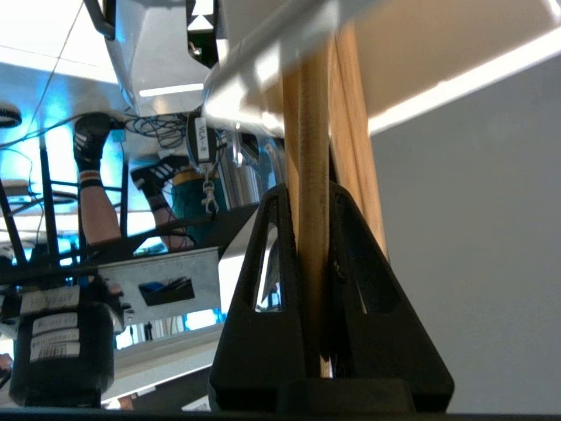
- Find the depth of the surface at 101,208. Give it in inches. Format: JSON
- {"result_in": 49.3}
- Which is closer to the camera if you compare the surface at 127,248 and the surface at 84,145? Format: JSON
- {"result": "surface at 127,248"}
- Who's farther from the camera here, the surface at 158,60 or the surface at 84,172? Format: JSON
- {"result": "surface at 84,172"}
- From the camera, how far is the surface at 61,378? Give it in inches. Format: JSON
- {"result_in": 12.3}
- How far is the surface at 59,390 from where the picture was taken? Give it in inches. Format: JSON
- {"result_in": 12.3}
